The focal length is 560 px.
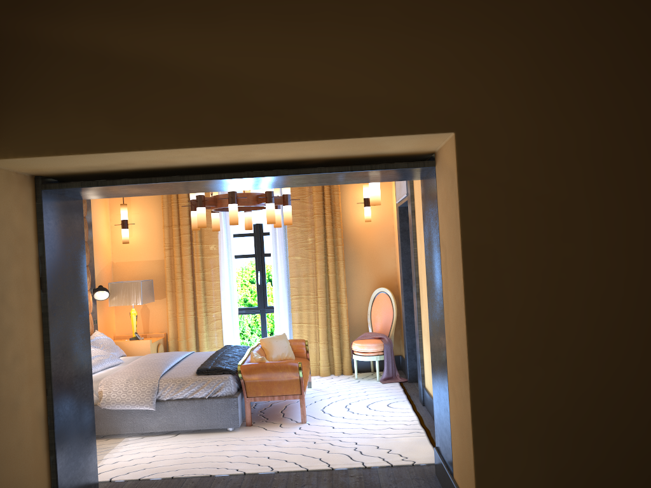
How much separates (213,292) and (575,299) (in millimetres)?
5458

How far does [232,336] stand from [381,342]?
2.05 metres

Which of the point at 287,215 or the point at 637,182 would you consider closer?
the point at 637,182

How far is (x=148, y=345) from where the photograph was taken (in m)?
7.05

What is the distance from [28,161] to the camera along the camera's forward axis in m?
3.02

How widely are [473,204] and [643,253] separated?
909 mm

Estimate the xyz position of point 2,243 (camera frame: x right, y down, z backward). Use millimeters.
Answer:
(-1784, -71, -3110)

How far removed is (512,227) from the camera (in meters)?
2.91

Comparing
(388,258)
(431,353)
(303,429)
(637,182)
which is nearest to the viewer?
(637,182)

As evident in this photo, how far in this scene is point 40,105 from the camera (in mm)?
2938

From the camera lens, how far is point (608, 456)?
2.90 meters

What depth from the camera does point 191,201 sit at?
19.1 ft

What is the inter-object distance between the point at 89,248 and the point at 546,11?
582 centimetres

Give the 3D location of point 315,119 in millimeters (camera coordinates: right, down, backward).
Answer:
(-54, -709, -2923)

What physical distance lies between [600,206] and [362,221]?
491 cm

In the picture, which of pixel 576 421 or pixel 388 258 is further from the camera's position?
pixel 388 258

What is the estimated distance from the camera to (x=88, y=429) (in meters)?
3.94

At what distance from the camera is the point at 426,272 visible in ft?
13.1

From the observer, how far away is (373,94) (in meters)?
2.92

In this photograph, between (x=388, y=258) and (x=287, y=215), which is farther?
(x=388, y=258)

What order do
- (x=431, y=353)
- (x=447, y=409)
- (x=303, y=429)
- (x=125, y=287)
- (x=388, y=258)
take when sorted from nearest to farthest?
(x=447, y=409)
(x=431, y=353)
(x=303, y=429)
(x=125, y=287)
(x=388, y=258)

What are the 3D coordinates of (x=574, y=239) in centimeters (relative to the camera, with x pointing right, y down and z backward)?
(128, -9, -291)

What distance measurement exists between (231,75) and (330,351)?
5193 mm
